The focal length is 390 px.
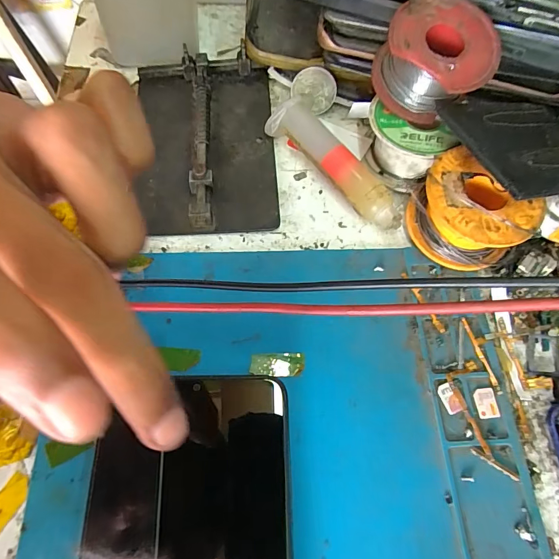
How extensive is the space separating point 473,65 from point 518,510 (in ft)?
0.624

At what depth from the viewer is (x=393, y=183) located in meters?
0.214

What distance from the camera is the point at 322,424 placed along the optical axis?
0.550ft

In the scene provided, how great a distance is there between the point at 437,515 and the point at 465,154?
157 mm

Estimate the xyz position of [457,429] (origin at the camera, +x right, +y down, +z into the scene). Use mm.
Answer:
(76, 63, 167)

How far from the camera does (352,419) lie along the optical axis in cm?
16.9

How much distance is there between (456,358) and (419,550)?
78 mm

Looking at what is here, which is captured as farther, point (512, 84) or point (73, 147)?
point (512, 84)

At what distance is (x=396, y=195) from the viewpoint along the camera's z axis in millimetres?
216

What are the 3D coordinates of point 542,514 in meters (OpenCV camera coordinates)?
(0.105, 0.094, 0.158)

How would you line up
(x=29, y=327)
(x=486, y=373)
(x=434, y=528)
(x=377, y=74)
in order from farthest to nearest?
(x=377, y=74), (x=486, y=373), (x=434, y=528), (x=29, y=327)

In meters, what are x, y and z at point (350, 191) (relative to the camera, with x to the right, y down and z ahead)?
(0.036, -0.045, 0.200)

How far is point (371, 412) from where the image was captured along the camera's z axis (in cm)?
17.1

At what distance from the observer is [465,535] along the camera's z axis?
6.02 inches

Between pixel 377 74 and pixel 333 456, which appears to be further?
pixel 377 74

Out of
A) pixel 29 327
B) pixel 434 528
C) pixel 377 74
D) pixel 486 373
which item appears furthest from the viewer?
pixel 377 74

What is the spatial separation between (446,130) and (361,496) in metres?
0.173

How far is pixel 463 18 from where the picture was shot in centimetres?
18.2

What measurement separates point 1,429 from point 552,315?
9.86 inches

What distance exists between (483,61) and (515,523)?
0.643 feet

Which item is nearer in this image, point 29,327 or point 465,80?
point 29,327

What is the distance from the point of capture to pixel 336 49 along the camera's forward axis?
0.681 feet

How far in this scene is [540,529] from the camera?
0.504 ft
